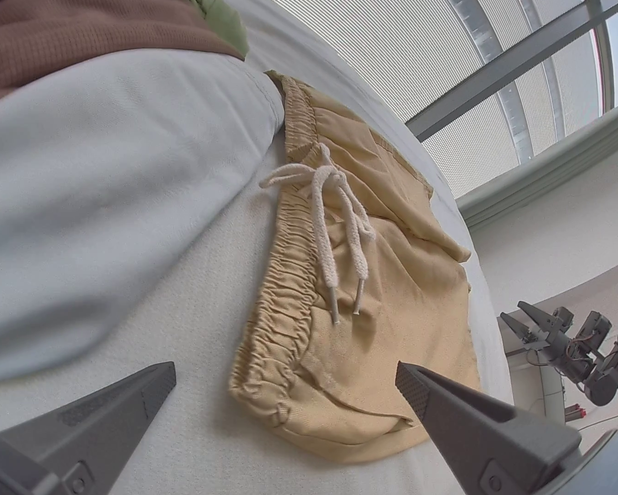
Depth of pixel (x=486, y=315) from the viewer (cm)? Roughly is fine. 64 cm
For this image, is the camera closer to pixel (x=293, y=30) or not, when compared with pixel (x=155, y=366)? No
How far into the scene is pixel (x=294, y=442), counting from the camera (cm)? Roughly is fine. 10 cm
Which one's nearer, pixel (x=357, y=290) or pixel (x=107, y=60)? Pixel (x=107, y=60)
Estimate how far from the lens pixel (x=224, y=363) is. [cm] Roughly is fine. 10 cm
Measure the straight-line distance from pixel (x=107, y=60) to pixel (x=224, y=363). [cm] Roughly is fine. 14 cm
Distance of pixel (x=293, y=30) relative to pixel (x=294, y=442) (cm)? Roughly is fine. 74 cm
